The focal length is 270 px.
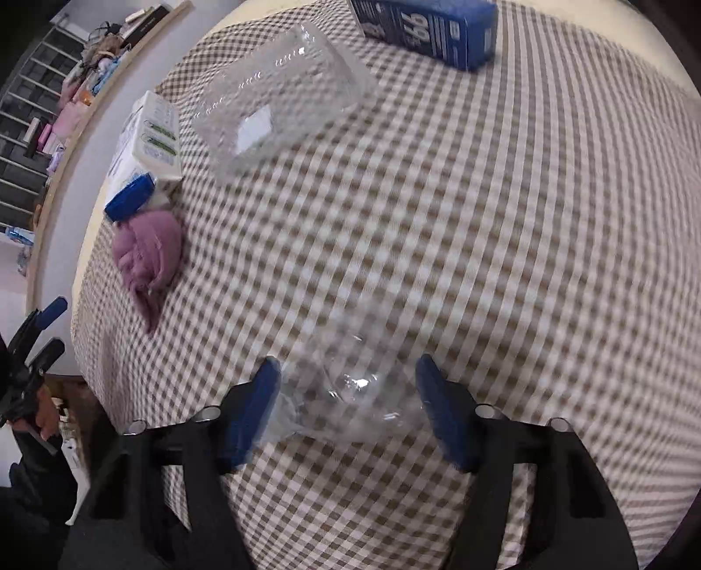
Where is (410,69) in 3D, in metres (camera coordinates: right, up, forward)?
(0.047, 0.170, 0.152)

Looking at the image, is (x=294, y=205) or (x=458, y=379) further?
(x=294, y=205)

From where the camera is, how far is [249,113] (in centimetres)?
19.6

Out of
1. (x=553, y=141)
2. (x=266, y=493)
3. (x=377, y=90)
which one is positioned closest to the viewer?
(x=553, y=141)

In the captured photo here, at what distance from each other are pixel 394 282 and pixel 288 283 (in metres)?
0.059

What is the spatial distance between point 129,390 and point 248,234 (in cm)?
22.3

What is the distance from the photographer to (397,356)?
126 mm

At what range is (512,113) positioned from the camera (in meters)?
0.121

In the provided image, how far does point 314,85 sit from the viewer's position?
177mm

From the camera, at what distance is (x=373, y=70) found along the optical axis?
16.2 centimetres

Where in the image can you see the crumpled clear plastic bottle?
(351,386)

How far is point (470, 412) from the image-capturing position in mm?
75

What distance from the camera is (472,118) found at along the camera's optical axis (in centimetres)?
13.0

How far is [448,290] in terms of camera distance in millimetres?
123

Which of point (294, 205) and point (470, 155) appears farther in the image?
point (294, 205)

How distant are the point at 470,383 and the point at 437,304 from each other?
4.2 cm

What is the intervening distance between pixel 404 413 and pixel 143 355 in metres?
0.232

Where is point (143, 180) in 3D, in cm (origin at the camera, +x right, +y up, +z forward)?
(-16.0, 8.5, 15.2)
